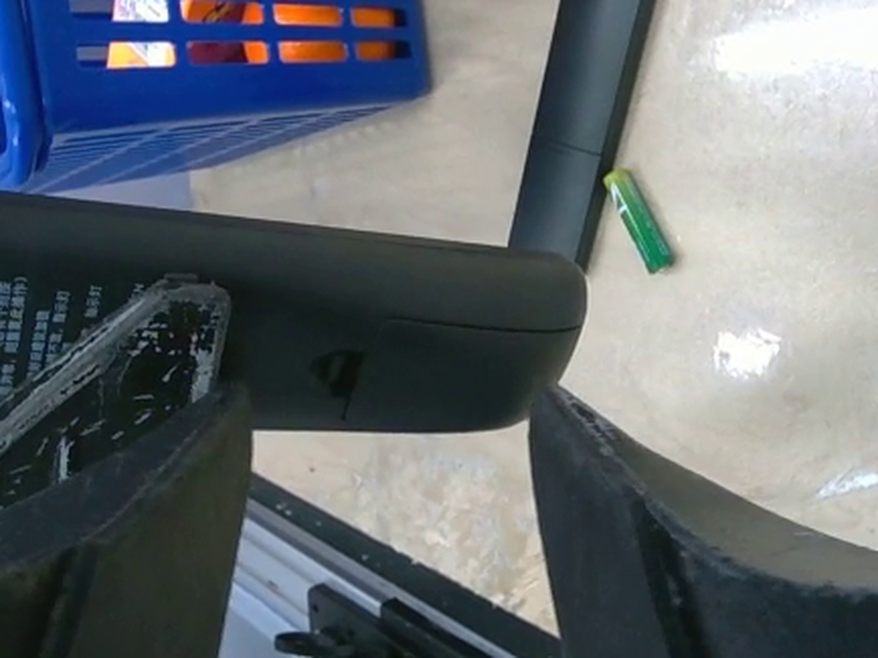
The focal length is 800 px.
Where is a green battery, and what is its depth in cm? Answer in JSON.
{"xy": [628, 199], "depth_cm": 30.9}
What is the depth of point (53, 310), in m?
0.13
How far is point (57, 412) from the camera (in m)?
0.13
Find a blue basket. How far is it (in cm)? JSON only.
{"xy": [65, 114], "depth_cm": 25.8}
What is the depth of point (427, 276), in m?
0.16
